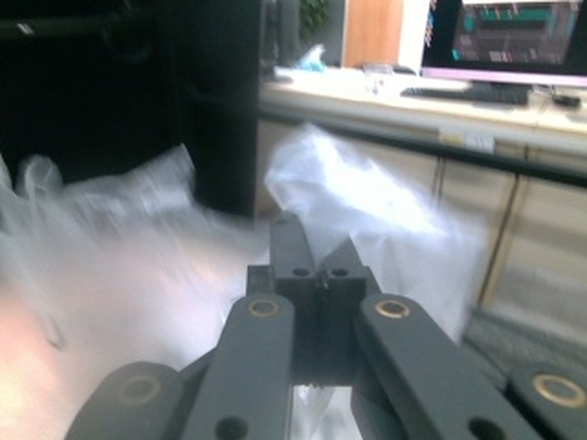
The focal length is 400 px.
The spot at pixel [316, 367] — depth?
7.8 cm

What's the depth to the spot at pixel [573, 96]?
143.9 cm

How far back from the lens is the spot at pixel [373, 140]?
114.2 cm

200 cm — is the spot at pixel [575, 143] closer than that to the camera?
yes

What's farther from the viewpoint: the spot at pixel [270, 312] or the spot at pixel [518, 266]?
the spot at pixel [518, 266]

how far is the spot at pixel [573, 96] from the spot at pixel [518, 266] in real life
62.3 cm

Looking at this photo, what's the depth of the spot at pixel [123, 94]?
141.7 cm

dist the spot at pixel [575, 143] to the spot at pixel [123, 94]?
145.8 cm

